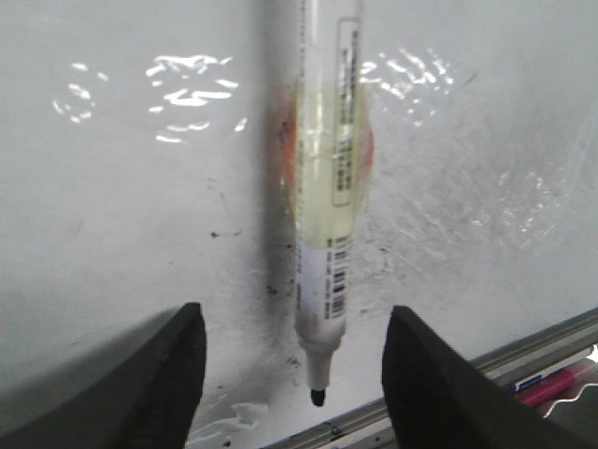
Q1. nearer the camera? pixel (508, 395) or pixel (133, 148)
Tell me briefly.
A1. I'd say pixel (508, 395).

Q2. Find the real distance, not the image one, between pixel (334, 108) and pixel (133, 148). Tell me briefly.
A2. Somewhere around 5.0 centimetres.

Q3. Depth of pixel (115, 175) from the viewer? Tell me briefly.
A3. Roughly 11.2 centimetres.

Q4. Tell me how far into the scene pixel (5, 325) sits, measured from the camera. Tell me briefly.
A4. 11.0 centimetres, roughly.

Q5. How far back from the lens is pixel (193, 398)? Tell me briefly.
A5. Looks like 9.8 centimetres.

